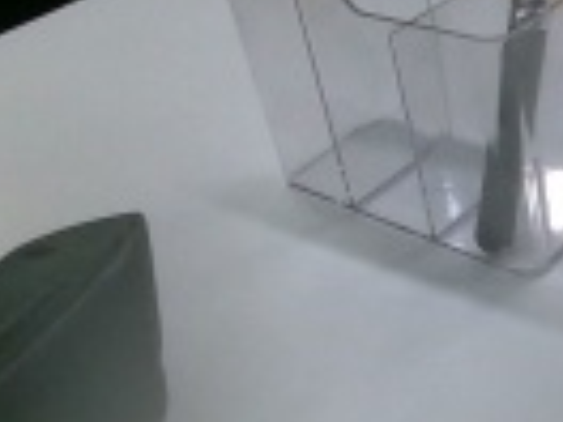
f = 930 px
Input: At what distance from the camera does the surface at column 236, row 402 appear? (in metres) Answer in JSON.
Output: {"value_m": 0.283}
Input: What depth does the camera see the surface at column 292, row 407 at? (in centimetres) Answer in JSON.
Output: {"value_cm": 27.5}
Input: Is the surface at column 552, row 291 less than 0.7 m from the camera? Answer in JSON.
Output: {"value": true}
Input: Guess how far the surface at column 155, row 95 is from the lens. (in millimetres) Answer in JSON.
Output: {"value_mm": 480}
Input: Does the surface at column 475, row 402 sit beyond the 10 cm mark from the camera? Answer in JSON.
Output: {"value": true}
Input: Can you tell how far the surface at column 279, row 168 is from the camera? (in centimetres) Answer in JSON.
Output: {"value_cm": 39.2}
